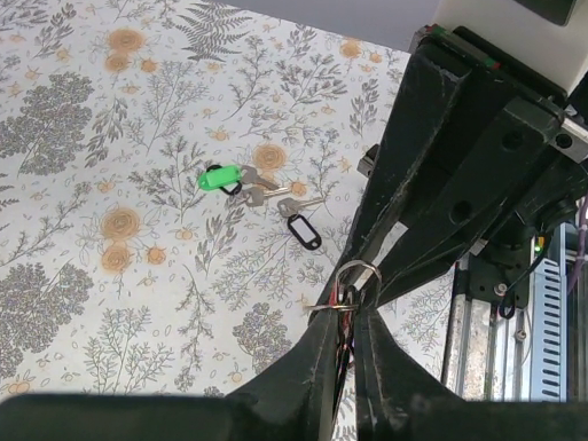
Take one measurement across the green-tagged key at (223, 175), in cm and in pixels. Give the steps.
True size: about 5.0 cm
Edge pixels: (198, 183), (241, 170)
Size in pixels = sqrt((241 - 198)^2 + (183 - 170)^2) = 45 px
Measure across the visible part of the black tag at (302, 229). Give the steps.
True size: about 4.6 cm
Edge pixels: (291, 216), (317, 247)
Size in pixels = sqrt((317 - 291)^2 + (247 - 216)^2) = 40 px
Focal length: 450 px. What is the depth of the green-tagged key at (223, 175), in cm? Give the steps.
Distance from the camera = focal length * true size / size in pixels = 450 * 5.0 / 45 = 50.0 cm
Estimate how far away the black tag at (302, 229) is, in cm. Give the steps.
Distance from the camera = focal length * true size / size in pixels = 450 * 4.6 / 40 = 51.8 cm
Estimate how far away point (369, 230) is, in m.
0.183
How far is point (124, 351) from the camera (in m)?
0.420
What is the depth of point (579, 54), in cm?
14.5
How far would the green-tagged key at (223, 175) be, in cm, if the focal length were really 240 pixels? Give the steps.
Distance from the camera = focal length * true size / size in pixels = 240 * 5.0 / 45 = 26.7 cm
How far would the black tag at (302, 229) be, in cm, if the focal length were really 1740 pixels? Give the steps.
Distance from the camera = focal length * true size / size in pixels = 1740 * 4.6 / 40 = 200.1 cm
